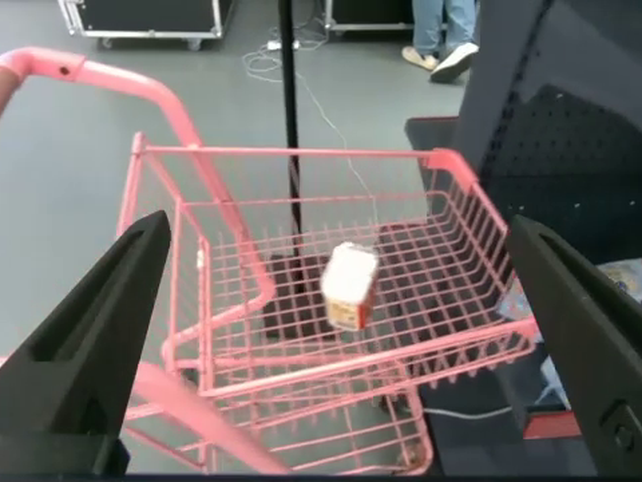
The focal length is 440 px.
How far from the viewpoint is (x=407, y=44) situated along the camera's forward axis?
97.30 inches

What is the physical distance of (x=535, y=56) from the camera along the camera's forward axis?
21.05 inches

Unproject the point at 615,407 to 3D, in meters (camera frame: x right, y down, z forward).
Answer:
(0.055, 0.031, 0.083)

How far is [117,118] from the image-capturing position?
6.227 feet

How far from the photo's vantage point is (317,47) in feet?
7.91

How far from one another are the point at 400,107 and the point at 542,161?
4.859ft

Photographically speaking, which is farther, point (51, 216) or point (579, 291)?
point (51, 216)

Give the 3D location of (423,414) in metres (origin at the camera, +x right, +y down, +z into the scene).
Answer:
(0.226, 0.386, 0.982)

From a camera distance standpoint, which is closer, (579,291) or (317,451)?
(579,291)

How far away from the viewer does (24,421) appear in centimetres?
6.7

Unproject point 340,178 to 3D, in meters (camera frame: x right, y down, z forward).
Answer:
(0.070, -0.237, 1.690)

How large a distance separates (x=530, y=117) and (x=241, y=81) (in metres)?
1.84

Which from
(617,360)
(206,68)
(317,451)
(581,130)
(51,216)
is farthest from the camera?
(206,68)

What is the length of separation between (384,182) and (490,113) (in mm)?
1071

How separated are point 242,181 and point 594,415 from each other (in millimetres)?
1633

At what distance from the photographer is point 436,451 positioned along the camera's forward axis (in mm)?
954

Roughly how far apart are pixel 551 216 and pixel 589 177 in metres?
0.08

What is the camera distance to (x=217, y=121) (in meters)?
1.97

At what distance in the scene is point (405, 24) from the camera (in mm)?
2459

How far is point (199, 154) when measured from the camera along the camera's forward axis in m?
0.64

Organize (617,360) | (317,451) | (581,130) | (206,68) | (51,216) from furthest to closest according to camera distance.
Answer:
1. (206,68)
2. (51,216)
3. (317,451)
4. (581,130)
5. (617,360)

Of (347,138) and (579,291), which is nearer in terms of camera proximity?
(579,291)

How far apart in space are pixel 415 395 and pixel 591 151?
0.60 m
